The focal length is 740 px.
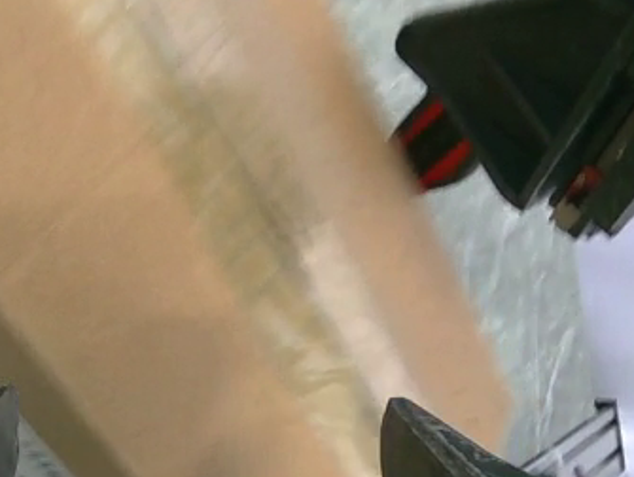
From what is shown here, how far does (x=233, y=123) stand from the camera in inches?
8.10

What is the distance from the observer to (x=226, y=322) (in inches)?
7.52

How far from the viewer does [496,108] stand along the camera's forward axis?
9.61 inches

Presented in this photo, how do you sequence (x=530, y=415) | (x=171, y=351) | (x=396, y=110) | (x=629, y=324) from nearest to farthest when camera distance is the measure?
(x=171, y=351)
(x=396, y=110)
(x=530, y=415)
(x=629, y=324)

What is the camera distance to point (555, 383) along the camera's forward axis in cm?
65.2

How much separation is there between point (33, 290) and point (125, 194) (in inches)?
1.34

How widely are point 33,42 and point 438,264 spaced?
0.592ft

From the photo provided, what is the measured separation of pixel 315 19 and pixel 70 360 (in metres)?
0.144

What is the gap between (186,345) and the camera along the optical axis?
0.587ft

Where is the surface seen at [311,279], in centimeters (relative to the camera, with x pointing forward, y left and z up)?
(22.2, 0.2, -1.2)

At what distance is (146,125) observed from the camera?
179 millimetres

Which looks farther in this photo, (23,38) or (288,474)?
(288,474)

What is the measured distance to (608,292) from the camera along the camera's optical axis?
75.8 centimetres

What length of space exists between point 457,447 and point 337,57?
0.561ft

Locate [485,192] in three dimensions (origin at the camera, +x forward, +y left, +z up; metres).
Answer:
(0.588, -0.126, 0.034)

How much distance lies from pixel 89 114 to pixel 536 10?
129 millimetres

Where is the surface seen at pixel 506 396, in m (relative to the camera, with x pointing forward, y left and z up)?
(0.325, -0.081, -0.068)

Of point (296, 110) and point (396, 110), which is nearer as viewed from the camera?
point (296, 110)

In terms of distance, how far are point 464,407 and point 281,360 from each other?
0.112 metres

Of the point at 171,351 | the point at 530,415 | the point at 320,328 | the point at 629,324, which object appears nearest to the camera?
the point at 171,351

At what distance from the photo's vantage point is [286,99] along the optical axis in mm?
227

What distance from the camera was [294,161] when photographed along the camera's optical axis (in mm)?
226
